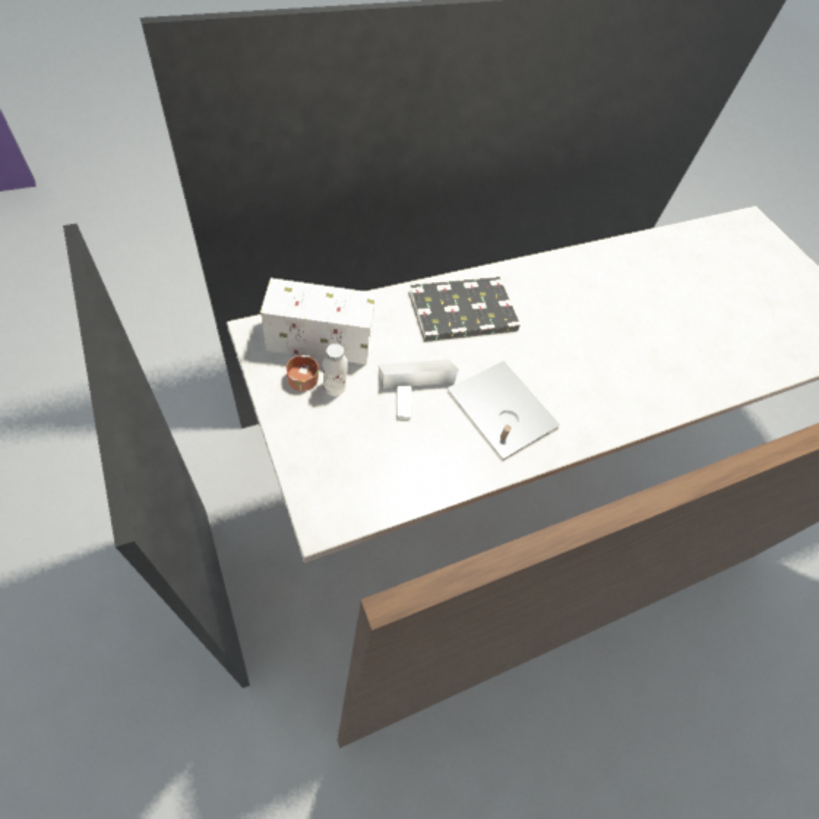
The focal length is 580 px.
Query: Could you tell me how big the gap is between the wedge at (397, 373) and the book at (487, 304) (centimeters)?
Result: 4.8 cm
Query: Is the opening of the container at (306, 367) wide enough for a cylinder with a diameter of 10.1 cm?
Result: no
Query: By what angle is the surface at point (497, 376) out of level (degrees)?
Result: 0 deg
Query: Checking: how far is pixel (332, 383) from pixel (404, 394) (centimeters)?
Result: 14.1 cm
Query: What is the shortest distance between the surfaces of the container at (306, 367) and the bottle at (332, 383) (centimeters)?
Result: 1.1 cm
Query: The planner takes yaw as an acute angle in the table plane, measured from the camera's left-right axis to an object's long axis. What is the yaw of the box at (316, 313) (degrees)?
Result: 5 deg
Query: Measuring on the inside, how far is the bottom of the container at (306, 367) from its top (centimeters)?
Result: 2.9 cm
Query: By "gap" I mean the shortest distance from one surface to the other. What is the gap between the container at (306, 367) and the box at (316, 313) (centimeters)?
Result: 2.4 cm
